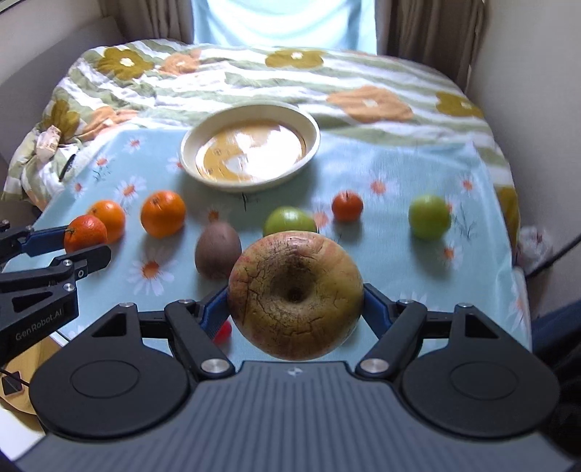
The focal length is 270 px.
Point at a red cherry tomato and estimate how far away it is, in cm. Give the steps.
Pixel: (348, 203)
Endpoints: (331, 206), (363, 206)
Size in the image = 363 − 331 = 32 px
Real size ≈ 3.6 cm
Distance from the camera = focal length × real size / size in the image = 270 × 3.6 / 32 = 30.4 cm
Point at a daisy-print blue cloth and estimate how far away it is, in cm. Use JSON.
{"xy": [467, 266], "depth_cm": 27.1}
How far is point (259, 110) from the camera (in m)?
0.42
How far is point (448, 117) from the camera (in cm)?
76.3
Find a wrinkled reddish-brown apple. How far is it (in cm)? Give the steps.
Pixel: (295, 287)
Endpoints: (228, 295), (362, 295)
Size in the image = 362 − 228 = 134 px
Real size ≈ 6.0 cm
Distance from the camera = focal length × real size / size in the image = 270 × 6.0 / 134 = 12.1 cm
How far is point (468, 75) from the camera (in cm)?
105.6
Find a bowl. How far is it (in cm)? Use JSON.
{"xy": [289, 131], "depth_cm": 40.3}
